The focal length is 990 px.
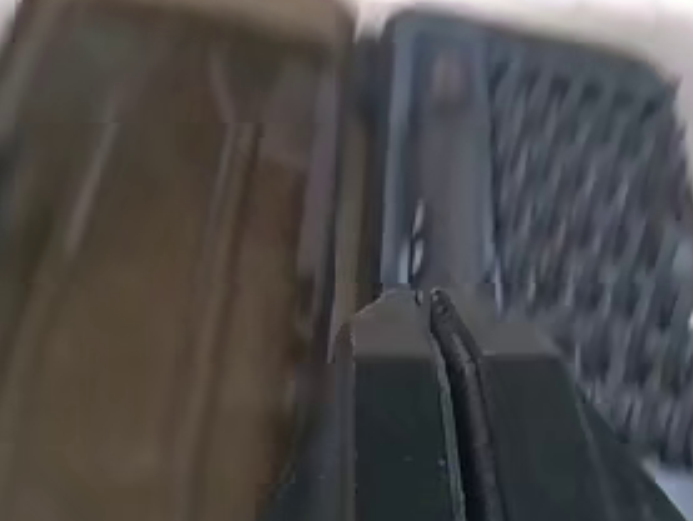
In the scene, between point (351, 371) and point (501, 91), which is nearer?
point (351, 371)

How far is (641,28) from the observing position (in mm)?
307

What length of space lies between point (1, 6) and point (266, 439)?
0.13m

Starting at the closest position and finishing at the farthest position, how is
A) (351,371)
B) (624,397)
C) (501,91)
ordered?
1. (351,371)
2. (624,397)
3. (501,91)

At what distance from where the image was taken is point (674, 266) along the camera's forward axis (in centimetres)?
22.2

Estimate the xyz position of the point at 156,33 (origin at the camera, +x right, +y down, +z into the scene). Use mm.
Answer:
(-48, -57, 247)

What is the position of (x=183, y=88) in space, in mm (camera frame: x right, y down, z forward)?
(-39, -41, 237)

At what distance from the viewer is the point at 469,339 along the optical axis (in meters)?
0.08

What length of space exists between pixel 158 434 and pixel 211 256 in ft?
0.14

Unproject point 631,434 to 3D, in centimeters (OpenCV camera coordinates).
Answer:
(5.5, 3.4, 19.2)

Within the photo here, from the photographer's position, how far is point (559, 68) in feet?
0.84

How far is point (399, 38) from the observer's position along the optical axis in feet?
0.81

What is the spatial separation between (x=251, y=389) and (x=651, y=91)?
138 mm

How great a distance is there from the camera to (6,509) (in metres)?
0.17

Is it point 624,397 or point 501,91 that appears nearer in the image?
point 624,397

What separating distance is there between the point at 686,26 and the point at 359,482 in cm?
28.7

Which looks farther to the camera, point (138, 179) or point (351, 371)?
point (138, 179)

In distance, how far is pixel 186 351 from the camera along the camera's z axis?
0.19 m

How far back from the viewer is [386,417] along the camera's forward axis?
71 mm

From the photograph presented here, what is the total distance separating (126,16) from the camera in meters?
0.25

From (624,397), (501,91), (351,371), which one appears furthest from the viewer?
(501,91)

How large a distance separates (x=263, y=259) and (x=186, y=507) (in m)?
0.06

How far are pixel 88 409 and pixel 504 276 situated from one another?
88 millimetres
